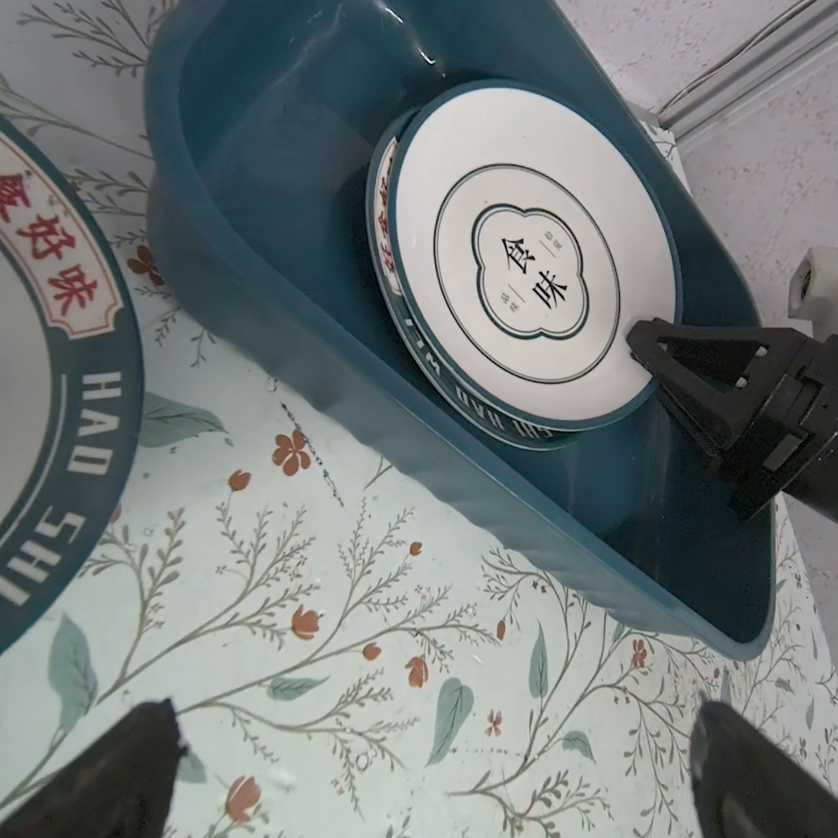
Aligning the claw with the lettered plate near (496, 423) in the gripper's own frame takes 3.4 cm to the right and 3.0 cm down.
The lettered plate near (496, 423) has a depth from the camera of 26.2 cm.
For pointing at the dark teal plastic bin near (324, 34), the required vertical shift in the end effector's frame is up.
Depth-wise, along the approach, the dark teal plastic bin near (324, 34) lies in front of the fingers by 25.0 cm.
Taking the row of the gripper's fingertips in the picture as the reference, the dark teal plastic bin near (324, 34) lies above it.
